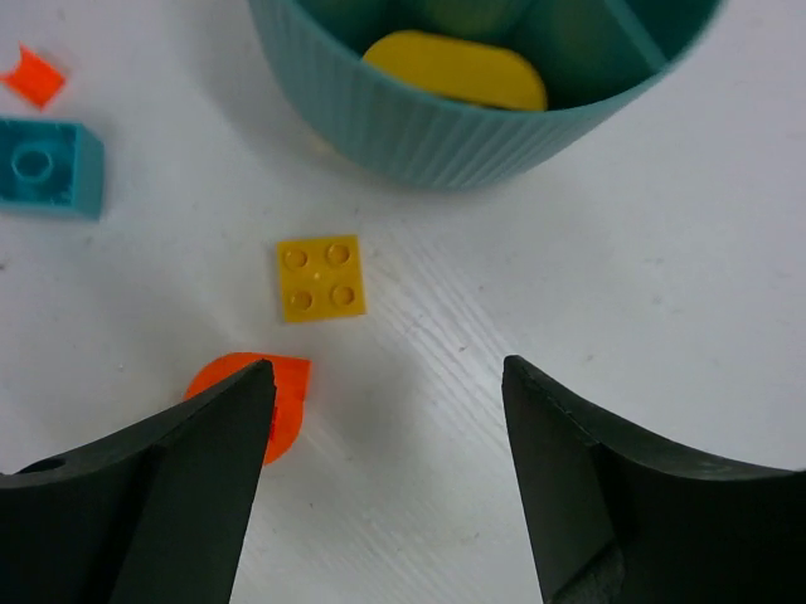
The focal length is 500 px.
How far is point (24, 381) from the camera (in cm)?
18.9
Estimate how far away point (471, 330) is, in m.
0.22
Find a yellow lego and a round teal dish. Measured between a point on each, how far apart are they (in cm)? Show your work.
Yellow lego: pixel (320, 269), depth ~ 19.0 cm
Round teal dish: pixel (597, 50), depth ~ 14.8 cm
Offset in the image plane ~ 11.0 cm
Depth offset = 19.0 - 14.8 = 4.2 cm
Straight-line distance = sqrt(offset in the image plane**2 + depth offset**2) = sqrt(11.0**2 + 4.2**2) = 11.8 cm
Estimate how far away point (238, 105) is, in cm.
20.8
